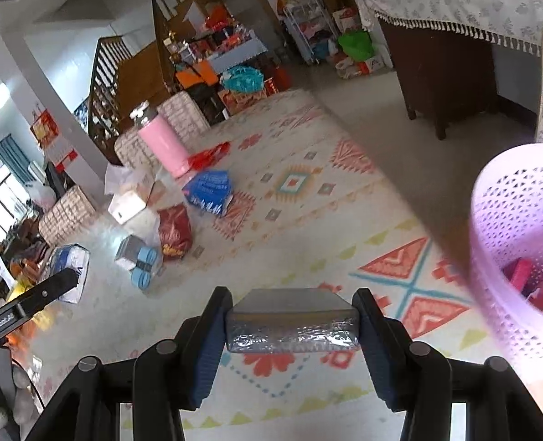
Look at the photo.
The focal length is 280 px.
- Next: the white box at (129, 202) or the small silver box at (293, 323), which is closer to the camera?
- The small silver box
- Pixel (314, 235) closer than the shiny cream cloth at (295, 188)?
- Yes
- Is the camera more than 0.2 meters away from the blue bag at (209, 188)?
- Yes
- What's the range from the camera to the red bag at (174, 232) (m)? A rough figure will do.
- 0.37 meters
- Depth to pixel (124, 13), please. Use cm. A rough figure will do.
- 362 centimeters
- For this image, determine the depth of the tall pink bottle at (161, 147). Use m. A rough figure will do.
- 0.56 meters
